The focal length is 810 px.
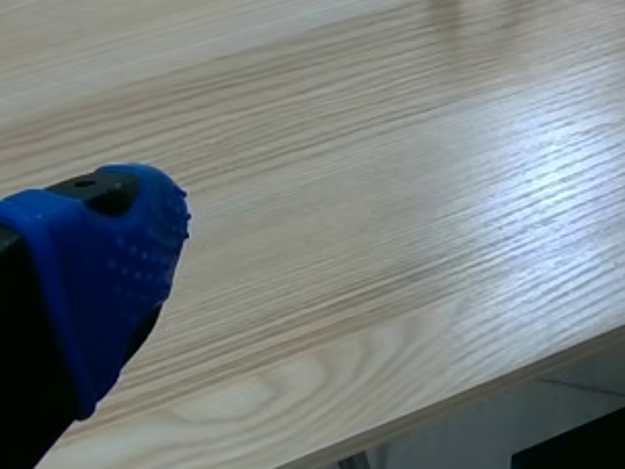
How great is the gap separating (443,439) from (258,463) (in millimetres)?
778

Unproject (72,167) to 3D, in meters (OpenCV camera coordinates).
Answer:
(-0.103, -0.030, 0.372)

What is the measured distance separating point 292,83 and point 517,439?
0.75m

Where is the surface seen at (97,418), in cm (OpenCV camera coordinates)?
(-7.4, 6.4, 30.4)

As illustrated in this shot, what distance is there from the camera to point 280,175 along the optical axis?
350 millimetres

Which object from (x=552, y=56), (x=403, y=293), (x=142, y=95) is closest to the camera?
(x=403, y=293)

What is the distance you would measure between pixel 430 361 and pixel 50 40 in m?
0.26

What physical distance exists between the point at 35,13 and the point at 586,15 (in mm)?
282

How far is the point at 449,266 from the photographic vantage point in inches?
12.30

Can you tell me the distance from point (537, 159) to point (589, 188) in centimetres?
2.5

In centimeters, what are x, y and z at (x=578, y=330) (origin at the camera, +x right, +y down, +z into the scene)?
(9.7, 3.5, 28.8)

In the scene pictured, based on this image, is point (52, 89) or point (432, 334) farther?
point (52, 89)

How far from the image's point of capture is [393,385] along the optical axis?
29.1cm

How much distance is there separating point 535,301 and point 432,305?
39 mm

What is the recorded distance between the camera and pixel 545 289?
299 millimetres

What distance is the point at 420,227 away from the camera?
32.4 cm

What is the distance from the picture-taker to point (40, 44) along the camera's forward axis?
1.383 feet

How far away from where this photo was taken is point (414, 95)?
363mm

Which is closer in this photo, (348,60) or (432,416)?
(432,416)

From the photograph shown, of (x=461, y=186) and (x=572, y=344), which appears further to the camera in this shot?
(x=461, y=186)

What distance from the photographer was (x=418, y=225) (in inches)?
12.80

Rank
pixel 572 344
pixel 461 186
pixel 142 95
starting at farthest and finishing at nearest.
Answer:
pixel 142 95 > pixel 461 186 > pixel 572 344

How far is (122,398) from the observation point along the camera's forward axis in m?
0.31
